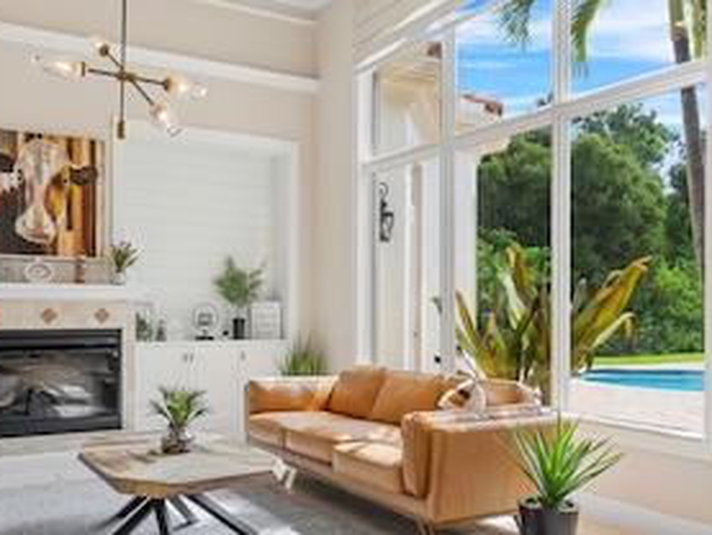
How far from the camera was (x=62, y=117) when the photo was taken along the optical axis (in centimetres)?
614

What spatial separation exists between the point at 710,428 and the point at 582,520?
1011mm

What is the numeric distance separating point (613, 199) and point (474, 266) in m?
1.31

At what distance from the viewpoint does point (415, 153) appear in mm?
6298

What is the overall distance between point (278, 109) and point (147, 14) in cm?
145

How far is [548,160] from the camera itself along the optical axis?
202 inches

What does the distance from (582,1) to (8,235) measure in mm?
4453

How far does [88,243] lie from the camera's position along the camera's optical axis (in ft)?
20.1

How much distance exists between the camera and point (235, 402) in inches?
268

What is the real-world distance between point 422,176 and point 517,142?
114cm

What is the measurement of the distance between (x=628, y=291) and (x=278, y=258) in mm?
3695

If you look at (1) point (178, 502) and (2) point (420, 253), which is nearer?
(1) point (178, 502)

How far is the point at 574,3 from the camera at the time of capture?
5.02m

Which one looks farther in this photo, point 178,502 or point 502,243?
point 502,243

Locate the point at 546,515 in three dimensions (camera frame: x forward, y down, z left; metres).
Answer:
(3.49, 1.15, -0.86)

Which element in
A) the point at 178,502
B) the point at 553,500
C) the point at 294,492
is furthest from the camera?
the point at 294,492

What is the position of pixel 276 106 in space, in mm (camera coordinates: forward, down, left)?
(7277, -1514, 791)

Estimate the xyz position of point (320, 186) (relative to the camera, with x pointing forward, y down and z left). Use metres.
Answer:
(7.39, -0.77, 0.38)

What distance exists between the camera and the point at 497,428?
396 centimetres

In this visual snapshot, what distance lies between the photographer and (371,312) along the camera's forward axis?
6.80 meters

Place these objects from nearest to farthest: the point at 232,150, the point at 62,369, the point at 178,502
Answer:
1. the point at 178,502
2. the point at 62,369
3. the point at 232,150

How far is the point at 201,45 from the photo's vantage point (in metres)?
6.90

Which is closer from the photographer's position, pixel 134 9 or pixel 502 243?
pixel 502 243
